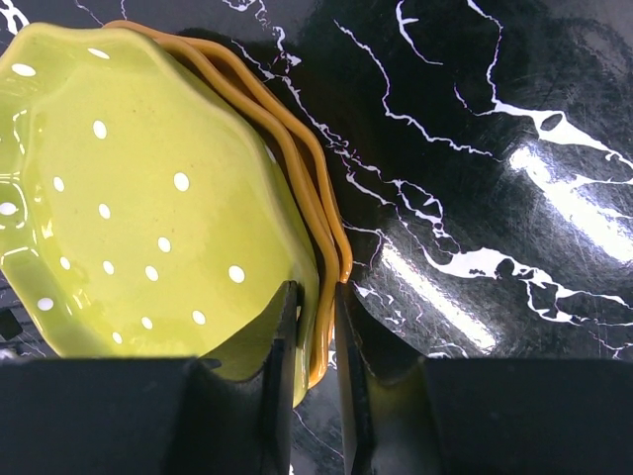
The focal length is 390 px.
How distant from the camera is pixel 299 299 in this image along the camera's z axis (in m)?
0.139

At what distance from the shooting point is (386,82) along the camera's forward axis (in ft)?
0.508

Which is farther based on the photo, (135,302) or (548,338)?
(135,302)

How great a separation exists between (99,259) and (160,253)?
0.046 metres

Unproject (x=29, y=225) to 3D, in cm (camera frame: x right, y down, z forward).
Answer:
(-15.7, -0.9, 20.7)

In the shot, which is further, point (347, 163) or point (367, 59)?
point (347, 163)

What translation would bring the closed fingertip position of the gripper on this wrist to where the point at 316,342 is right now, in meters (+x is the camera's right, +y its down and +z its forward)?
(0.000, 0.020, 0.001)

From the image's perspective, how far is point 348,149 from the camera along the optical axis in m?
0.172

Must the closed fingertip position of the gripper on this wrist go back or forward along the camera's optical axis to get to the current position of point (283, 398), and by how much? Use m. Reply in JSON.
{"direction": "back", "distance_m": 0.073}

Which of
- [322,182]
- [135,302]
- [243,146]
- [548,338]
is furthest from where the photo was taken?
[135,302]

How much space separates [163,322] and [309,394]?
4.12 inches

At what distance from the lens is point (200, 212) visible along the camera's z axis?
15.6cm

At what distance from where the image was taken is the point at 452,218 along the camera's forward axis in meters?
0.167

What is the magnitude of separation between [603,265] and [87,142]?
0.222 meters

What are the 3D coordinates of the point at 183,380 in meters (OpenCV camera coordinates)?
(-0.012, 0.012, 0.033)

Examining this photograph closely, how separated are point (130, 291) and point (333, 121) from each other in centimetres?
13.2

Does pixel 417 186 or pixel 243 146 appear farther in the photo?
pixel 417 186

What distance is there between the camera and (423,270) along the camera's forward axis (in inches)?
7.16

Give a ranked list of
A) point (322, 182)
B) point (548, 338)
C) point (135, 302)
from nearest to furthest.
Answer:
point (322, 182) → point (548, 338) → point (135, 302)

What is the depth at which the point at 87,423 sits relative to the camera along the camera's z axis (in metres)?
0.031

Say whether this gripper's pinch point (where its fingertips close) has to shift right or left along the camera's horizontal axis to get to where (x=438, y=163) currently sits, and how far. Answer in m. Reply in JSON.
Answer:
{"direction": "right", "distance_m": 0.051}

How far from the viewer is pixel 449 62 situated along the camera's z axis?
144mm

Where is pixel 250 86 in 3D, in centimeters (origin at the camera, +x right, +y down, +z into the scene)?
(-2.6, -5.9, 14.6)

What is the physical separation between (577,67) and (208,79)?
127 millimetres

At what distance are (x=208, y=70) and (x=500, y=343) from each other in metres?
0.172

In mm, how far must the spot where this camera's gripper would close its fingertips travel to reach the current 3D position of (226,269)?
41

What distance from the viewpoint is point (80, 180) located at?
180 mm
